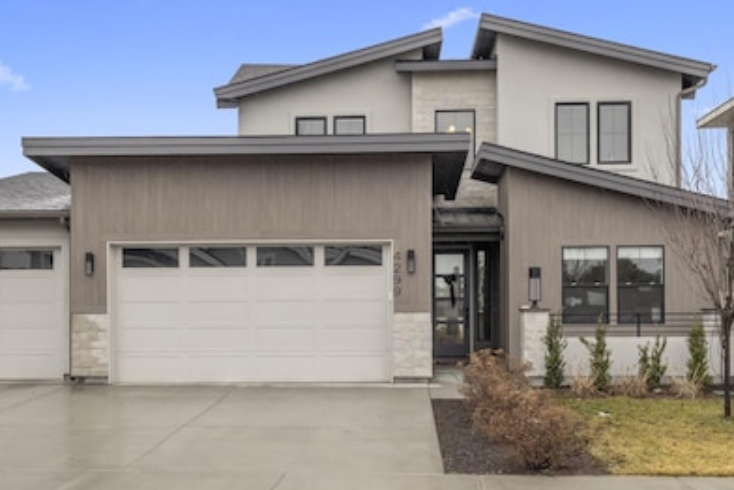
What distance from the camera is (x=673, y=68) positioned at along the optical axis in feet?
62.1

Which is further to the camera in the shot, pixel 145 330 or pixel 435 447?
pixel 145 330

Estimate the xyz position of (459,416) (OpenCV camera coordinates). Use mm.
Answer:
(1279, 2367, 10820)

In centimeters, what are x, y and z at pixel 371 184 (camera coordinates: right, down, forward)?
(8, -109, 1404)

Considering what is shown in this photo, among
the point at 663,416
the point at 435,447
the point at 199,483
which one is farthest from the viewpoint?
the point at 663,416

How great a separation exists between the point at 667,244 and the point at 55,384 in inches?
456

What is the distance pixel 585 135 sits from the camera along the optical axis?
19176mm

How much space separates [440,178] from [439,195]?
2.78 meters

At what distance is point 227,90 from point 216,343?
7.94 m

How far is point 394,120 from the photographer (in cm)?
1984

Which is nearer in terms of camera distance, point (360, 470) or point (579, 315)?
point (360, 470)

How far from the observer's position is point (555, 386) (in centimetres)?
1368

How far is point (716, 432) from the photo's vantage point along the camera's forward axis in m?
9.60

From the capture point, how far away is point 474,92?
19.7 meters

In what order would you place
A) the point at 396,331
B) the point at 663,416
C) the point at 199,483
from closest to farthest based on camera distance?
the point at 199,483, the point at 663,416, the point at 396,331

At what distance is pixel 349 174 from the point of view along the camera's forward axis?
1404 centimetres

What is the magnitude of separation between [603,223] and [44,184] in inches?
494

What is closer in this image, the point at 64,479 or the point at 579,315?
the point at 64,479

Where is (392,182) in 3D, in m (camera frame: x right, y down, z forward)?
(0.45, -1.12, 14.03)

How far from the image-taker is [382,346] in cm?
1402

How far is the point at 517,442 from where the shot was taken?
7.67 meters

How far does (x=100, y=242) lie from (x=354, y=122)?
8022 mm

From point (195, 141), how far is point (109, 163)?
5.78 ft
